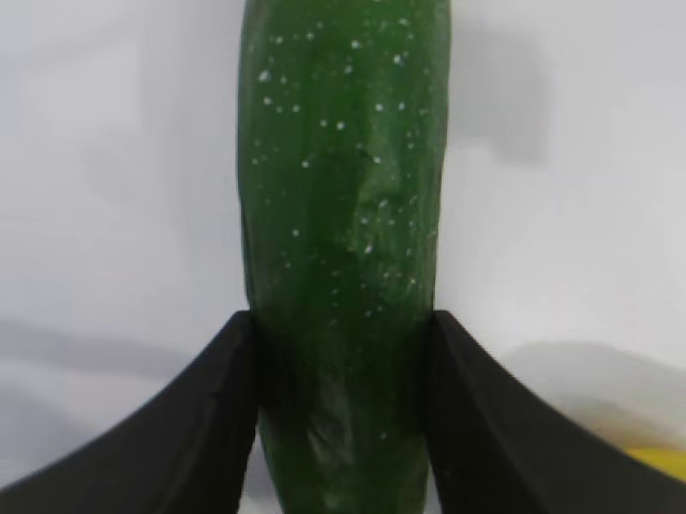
Tell me how far it is between the surface at column 430, row 213 and the surface at column 400, row 194. A rough figure will do. Approximately 1 cm
Tell me how far it is between the surface at column 478, row 382 and the surface at column 374, row 341. A rough figure will do. Approximately 2 cm
Tell me how far it is between the surface at column 113, row 94 and the surface at column 333, row 227. A rough figure will do. Approximately 10 cm
